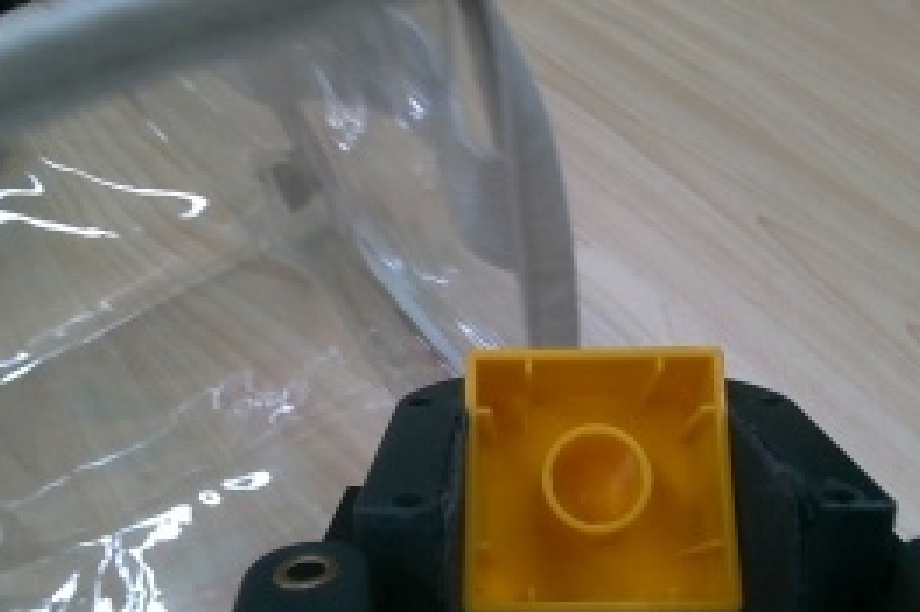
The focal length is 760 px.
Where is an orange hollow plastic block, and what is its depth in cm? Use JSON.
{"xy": [599, 515], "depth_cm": 10.2}
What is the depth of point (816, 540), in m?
0.072
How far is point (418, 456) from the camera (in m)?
0.084
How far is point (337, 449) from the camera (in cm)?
28.4
